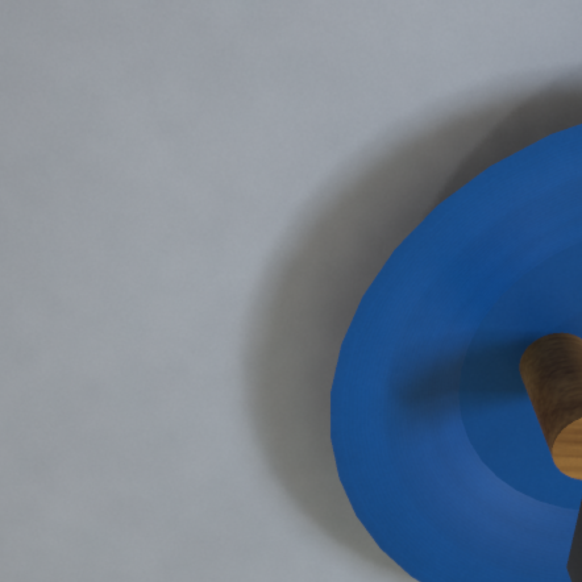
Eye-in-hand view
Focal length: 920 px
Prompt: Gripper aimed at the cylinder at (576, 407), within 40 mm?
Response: No

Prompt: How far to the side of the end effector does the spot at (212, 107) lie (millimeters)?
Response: Left 16 mm

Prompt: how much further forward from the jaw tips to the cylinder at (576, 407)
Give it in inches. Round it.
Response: Approx. 3 in

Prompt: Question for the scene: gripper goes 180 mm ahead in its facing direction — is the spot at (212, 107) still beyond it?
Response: No

